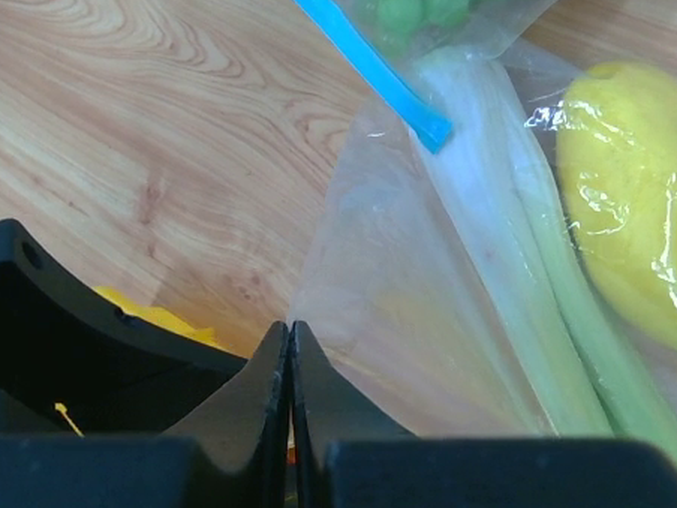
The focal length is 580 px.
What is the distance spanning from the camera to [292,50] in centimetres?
33.2

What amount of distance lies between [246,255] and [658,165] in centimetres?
21.3

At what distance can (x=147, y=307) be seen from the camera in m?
0.352

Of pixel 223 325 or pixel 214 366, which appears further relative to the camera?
pixel 223 325

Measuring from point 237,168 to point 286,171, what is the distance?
33mm

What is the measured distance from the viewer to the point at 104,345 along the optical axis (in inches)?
5.64

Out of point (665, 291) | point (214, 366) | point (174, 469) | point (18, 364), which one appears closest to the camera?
point (174, 469)

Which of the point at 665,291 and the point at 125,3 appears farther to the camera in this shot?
the point at 125,3

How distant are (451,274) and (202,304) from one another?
15.2 cm

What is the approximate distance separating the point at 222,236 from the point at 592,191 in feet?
0.673

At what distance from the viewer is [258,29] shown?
34.0cm

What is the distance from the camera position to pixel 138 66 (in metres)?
0.370

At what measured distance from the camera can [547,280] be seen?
0.239 meters

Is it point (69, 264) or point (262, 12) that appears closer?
point (262, 12)

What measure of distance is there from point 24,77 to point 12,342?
0.344 m

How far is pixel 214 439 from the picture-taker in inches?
2.99

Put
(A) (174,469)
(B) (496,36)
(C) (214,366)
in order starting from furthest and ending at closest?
(B) (496,36) > (C) (214,366) > (A) (174,469)

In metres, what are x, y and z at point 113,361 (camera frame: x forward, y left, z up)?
(0.147, 0.059, -0.028)

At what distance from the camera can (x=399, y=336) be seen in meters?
0.310

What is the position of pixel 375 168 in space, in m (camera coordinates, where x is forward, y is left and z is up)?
(0.312, -0.019, 0.045)

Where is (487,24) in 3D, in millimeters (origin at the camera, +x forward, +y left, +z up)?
(266, -66, 103)

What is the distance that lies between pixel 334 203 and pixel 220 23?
13.5cm

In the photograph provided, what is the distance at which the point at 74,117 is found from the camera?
15.28 inches
